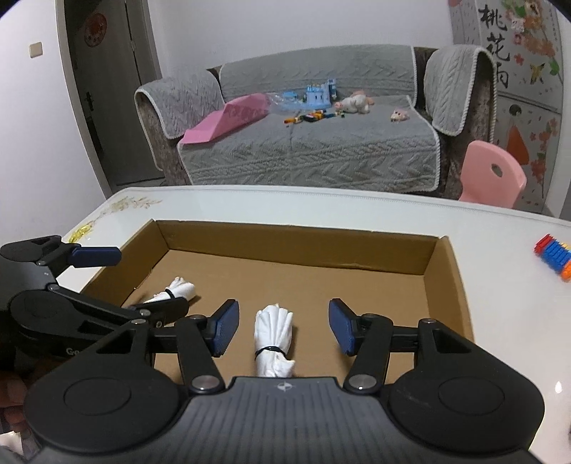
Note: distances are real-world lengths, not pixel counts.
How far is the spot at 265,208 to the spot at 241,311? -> 18 centimeters.
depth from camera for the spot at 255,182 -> 113 centimeters.
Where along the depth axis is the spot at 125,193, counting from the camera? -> 54 centimeters.
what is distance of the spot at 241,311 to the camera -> 23 centimeters.
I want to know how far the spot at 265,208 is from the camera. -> 37 centimeters.
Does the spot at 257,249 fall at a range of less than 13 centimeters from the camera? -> No.
